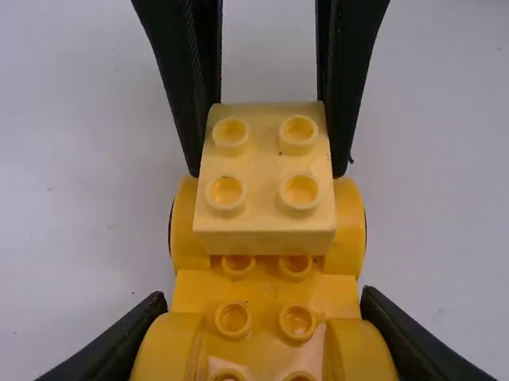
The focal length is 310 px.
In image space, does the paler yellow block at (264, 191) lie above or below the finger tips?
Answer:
above
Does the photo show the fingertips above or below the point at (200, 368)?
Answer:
above
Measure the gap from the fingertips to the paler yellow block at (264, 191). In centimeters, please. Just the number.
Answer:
4.0
